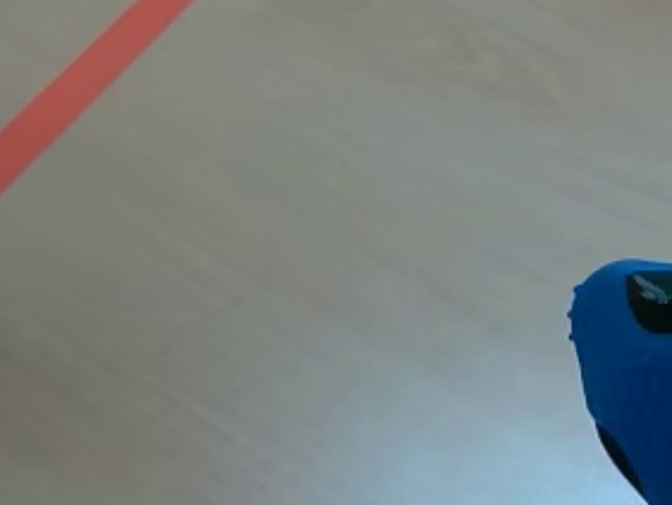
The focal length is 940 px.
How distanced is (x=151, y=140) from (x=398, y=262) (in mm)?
109

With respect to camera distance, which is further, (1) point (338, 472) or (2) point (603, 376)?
(1) point (338, 472)

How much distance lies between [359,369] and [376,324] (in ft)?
0.06

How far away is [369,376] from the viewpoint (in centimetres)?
33.2

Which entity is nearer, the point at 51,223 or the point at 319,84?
the point at 51,223

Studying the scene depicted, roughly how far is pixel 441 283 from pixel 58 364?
0.470 ft

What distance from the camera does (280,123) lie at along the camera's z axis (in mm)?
386

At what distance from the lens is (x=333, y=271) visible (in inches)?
13.88

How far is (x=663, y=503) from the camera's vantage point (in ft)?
0.33

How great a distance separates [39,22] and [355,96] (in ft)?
0.46

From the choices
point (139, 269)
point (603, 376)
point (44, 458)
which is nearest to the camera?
point (603, 376)

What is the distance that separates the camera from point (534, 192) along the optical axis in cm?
38.6

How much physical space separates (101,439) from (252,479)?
0.05 meters

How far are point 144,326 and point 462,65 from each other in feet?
0.61

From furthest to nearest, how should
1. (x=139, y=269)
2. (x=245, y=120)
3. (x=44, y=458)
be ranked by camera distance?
1. (x=245, y=120)
2. (x=139, y=269)
3. (x=44, y=458)

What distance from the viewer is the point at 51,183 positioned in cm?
35.5

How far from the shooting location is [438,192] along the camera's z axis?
0.38 metres

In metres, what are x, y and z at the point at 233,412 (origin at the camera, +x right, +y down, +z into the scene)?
(-0.035, 0.055, 0.318)

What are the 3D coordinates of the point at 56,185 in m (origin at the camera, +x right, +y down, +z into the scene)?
(-0.108, -0.026, 0.355)

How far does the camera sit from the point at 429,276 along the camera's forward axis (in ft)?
1.17

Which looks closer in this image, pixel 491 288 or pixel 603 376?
pixel 603 376

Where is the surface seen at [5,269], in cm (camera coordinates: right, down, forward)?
(-12.0, 0.6, 33.3)

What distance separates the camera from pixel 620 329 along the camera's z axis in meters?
0.10
